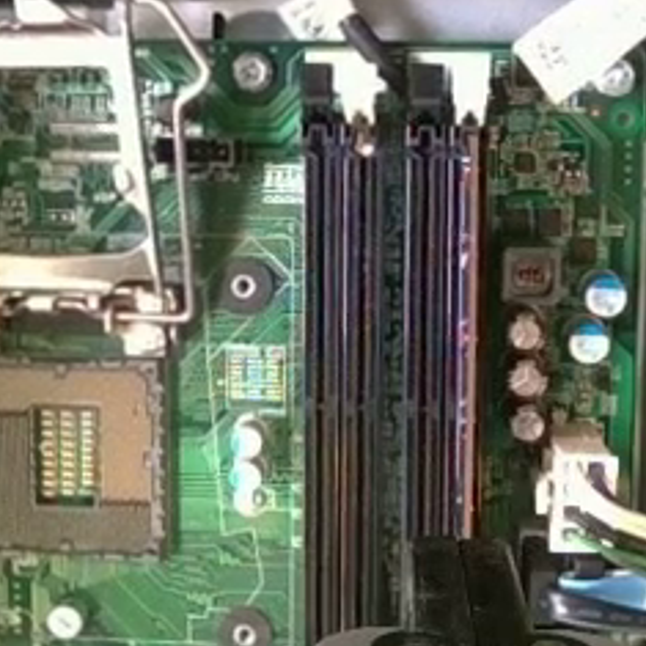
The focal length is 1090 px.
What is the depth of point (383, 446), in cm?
22.1
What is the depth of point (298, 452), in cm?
22.7
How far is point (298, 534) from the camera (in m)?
0.229
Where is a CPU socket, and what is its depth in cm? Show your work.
Location: (67, 457)
Opposite edges: (67, 361), (67, 551)
Span in pixels = 551 - 361 = 190 px
True span: about 4.1 cm
Distance from the camera = focal length * true span / span in pixels = 1090 * 4.1 / 190 = 23.5 cm
